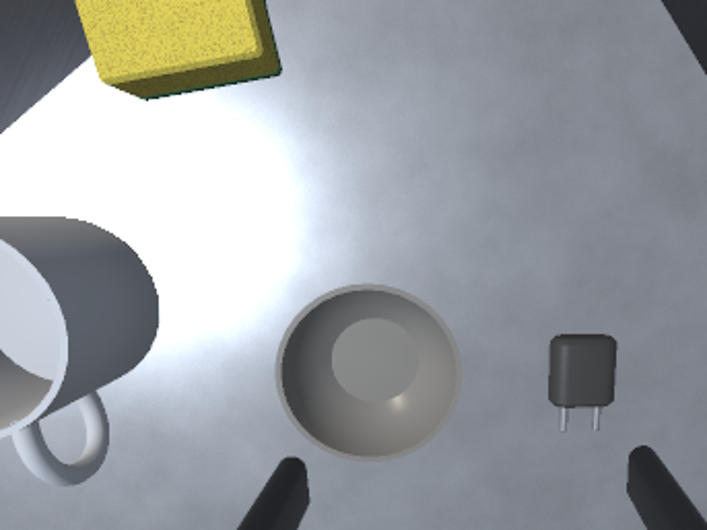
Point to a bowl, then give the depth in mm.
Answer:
(367, 372), 307 mm

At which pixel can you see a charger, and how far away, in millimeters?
(582,374), 277 millimeters

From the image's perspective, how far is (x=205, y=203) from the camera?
0.315 m

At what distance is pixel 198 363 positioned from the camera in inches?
12.71

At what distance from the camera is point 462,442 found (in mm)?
307

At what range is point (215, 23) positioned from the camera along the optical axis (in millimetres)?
269

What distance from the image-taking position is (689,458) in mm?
290

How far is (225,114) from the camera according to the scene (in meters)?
0.310

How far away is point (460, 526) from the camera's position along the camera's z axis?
1.023ft
